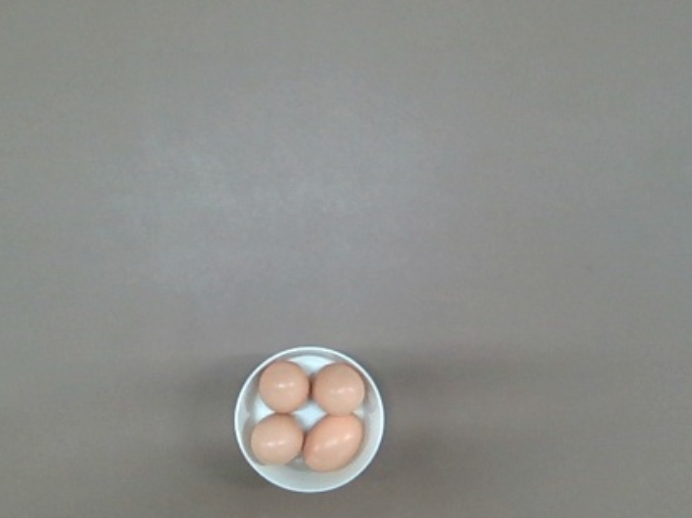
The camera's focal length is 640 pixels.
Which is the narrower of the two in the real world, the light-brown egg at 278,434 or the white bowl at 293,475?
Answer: light-brown egg
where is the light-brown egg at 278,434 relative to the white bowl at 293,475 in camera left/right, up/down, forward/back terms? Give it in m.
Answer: left 0.011, up 0.037, back 0.018
